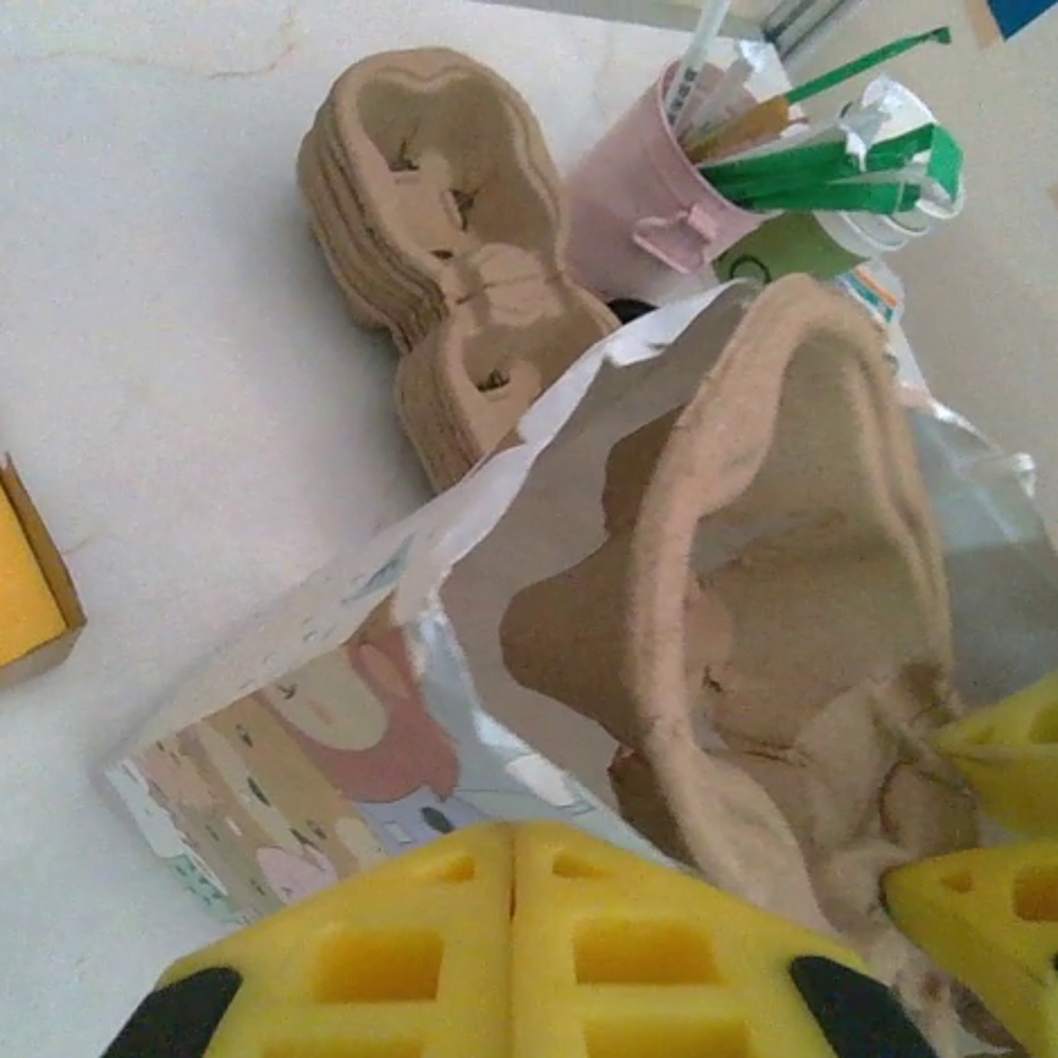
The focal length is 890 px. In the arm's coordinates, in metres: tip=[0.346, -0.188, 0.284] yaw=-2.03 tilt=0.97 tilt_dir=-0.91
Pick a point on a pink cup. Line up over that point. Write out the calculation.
Pink cup: pixel (650, 224)
Going straight down, the gripper lands at: (102, 890)
Offset right in the picture ≈ 0.196 m
Offset up in the picture ≈ 0.309 m
Picture right, in the arm's axes = (cos(yaw), sin(yaw)) = (cos(-2.03), sin(-2.03)) = (-0.443, -0.896)
Picture up, in the arm's axes = (-sin(yaw), cos(yaw)) = (0.896, -0.443)
Move = offset right · picture right + offset up · picture up = 0.196 · (-0.443, -0.896) + 0.309 · (0.896, -0.443) = (0.190, -0.313) m
Target = tip + move = (0.346, -0.188) + (0.190, -0.313) = (0.536, -0.501) m
Length of the move = √(0.190² + (-0.313)²) = 0.366 m
Already lined up (within 0.02 m)? 0.366 ≥ 0.02, so no
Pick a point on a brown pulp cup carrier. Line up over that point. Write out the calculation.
Brown pulp cup carrier: pixel (425, 168)
Going straight down, the gripper lands at: (102, 890)
Offset right in the picture ≈ 0.085 m
Offset up in the picture ≈ 0.317 m
Picture right, in the arm's axes = (cos(yaw), sin(yaw)) = (cos(-2.03), sin(-2.03)) = (-0.443, -0.896)
Picture up, in the arm's axes = (-sin(yaw), cos(yaw)) = (0.896, -0.443)
Move = offset right · picture right + offset up · picture up = 0.085 · (-0.443, -0.896) + 0.317 · (0.896, -0.443) = (0.246, -0.217) m
Target = tip + move = (0.346, -0.188) + (0.246, -0.217) = (0.592, -0.405) m
Length of the move = √(0.246² + (-0.217)²) = 0.328 m
Already lined up (within 0.02 m)? 0.328 ≥ 0.02, so no
